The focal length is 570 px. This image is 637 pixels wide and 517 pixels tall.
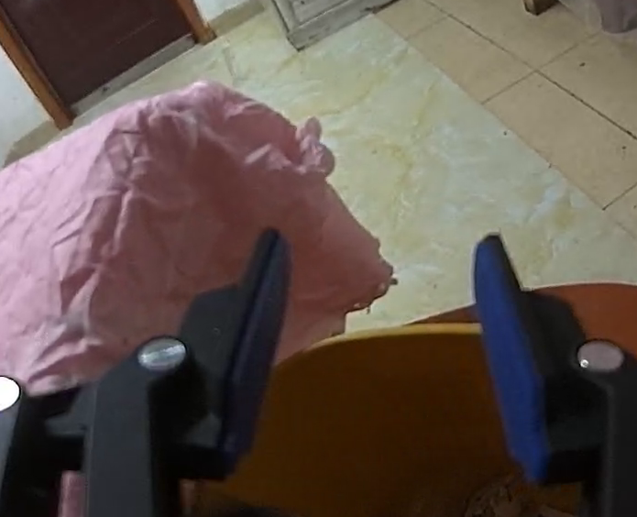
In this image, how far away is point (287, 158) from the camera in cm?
42.9

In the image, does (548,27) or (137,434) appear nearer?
(137,434)

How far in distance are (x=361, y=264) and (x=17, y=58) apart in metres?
2.47

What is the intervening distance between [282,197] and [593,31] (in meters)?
1.39

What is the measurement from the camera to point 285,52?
81.00 inches

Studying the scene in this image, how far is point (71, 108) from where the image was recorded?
255.2 centimetres

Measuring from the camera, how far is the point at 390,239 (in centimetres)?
125.1

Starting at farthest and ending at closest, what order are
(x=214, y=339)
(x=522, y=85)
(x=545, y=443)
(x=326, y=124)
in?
(x=326, y=124), (x=522, y=85), (x=214, y=339), (x=545, y=443)

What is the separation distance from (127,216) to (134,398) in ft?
0.75

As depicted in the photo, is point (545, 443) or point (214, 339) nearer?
point (545, 443)

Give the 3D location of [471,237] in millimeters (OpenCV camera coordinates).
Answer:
(317, -38, 1153)

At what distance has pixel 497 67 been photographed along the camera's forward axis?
1453mm

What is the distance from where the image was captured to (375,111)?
5.165 ft

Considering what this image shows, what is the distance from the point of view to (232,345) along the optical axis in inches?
3.55

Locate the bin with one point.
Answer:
(371, 369)

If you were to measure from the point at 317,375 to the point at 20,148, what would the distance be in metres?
2.72

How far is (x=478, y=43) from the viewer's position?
1.56m

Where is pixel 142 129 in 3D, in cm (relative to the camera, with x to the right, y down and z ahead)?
(-11.5, -7.8, 34.7)
